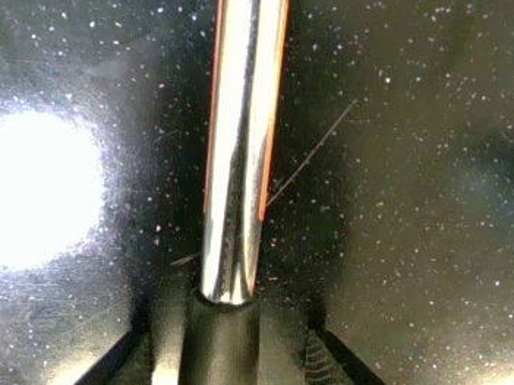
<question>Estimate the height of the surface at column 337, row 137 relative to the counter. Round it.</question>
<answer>0 centimetres</answer>
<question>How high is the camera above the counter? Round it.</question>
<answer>8 centimetres</answer>
